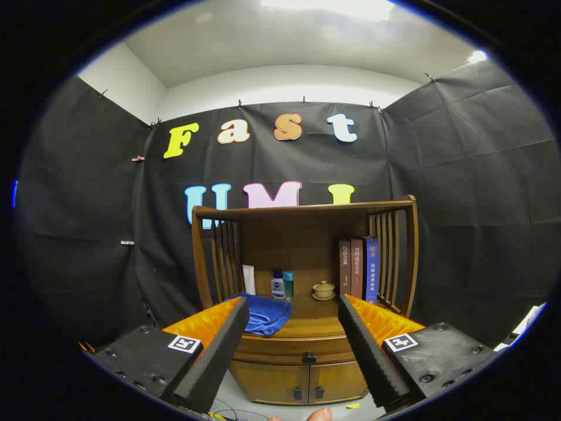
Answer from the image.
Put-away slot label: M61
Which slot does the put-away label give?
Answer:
M61
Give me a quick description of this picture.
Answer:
A wide-angle view past two gripper fingers shows a wooden cabinet with books, a blue cloth, bottles and a lidded pot on it, in front of black sheeting with colorful letters.
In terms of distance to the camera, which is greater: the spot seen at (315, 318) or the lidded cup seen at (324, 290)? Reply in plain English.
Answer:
The more distant is the lidded cup.
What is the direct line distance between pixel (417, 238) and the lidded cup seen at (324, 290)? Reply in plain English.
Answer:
Estimated: 0.403 m.
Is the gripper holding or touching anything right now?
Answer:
No, the gripper's jaws are open with nothing between them.
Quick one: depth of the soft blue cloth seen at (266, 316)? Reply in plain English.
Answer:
The depth is 0.462 m.
